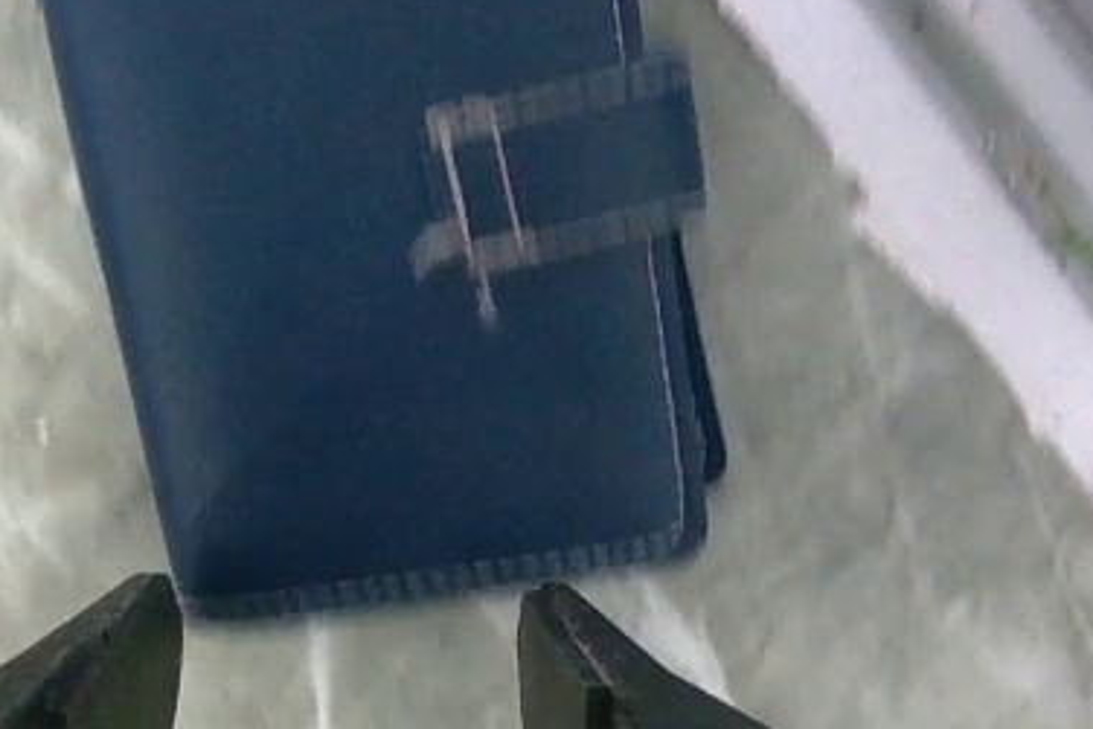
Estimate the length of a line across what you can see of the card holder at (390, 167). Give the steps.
Real span ≈ 7.8 cm
Edge pixels: (99, 249), (694, 111)
Span in pixels = √((694 − 99)² + (249 − 111)²) = 611 px
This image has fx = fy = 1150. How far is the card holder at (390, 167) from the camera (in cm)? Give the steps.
Depth = focal length × real span ÷ span in pixels = 1150 × 7.8 ÷ 611 = 14.7 cm
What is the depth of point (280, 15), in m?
0.141
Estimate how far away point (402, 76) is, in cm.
14.1
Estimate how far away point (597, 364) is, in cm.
14.4
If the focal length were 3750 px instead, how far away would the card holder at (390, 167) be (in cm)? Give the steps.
Depth = focal length × real span ÷ span in pixels = 3750 × 7.8 ÷ 611 = 47.9 cm
